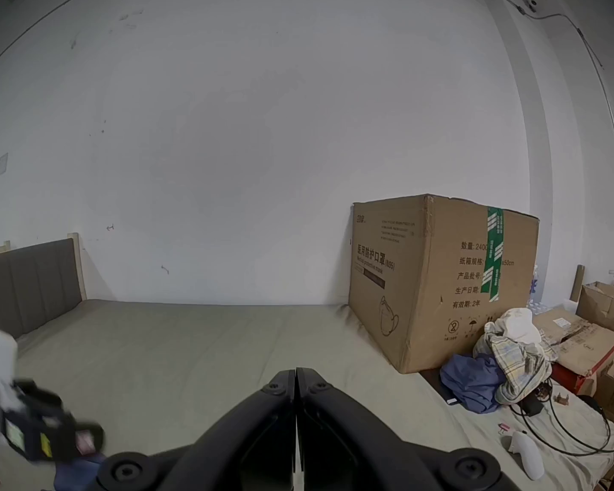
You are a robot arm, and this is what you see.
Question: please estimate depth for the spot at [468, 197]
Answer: Around 1.224 m.

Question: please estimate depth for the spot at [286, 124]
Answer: Around 1.064 m.

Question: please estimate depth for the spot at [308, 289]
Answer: Around 1.175 m.

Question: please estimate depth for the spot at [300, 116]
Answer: Around 1.067 m.

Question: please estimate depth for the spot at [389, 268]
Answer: Around 0.754 m.

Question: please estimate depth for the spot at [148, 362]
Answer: Around 0.564 m.

